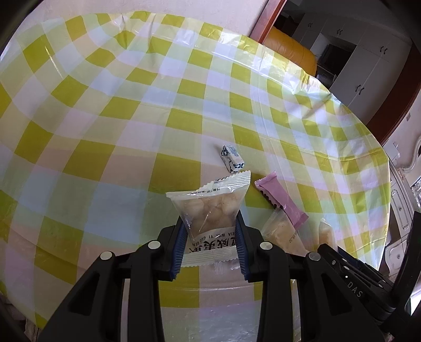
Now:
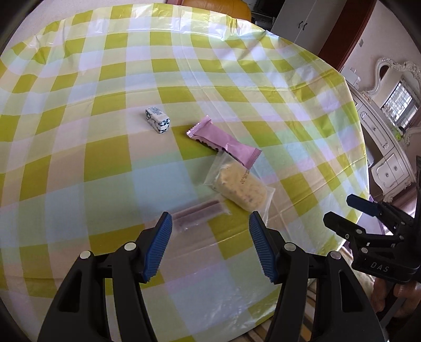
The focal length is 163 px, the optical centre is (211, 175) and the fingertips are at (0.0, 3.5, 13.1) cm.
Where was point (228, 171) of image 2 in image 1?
[282, 228]
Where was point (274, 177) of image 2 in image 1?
[310, 242]
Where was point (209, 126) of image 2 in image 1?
[274, 181]
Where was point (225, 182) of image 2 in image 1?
[277, 238]
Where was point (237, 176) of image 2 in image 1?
[287, 235]
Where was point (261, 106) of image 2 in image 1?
[313, 172]
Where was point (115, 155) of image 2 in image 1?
[185, 178]
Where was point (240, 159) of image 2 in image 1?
[292, 220]
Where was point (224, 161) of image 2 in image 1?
[281, 219]
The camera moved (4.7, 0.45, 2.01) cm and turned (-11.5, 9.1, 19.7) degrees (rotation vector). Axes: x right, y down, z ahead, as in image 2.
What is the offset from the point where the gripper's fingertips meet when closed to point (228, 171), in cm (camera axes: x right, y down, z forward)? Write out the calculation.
In image 1: (282, 228)
Lens distortion: too large to triangulate
Estimated depth ≈ 16.3 cm
Right of the camera = (x − centre x) × depth ÷ focal length = (228 − 211) × 16.3 ÷ 163 = 1.7 cm
Down from the camera = (y − centre y) × depth ÷ focal length = (171 − 175) × 16.3 ÷ 163 = -0.4 cm
From the fingertips = (right, down, depth) − fingertips = (1.7, -0.4, 16.3) − (0.0, 3.5, 13.1) = (1.7, -3.9, 3.2) cm
Between the fingers? no
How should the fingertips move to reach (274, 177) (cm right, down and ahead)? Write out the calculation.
In image 1: (310, 242)
Lens distortion: too large to triangulate
Estimated depth ≈ 20.7 cm
Right of the camera ≈ 8.6 cm
Down from the camera ≈ 0.3 cm
From the fingertips = (right, down, depth) − fingertips = (8.6, 0.3, 20.7) − (0.0, 3.5, 13.1) = (8.6, -3.2, 7.6) cm
Between the fingers? no
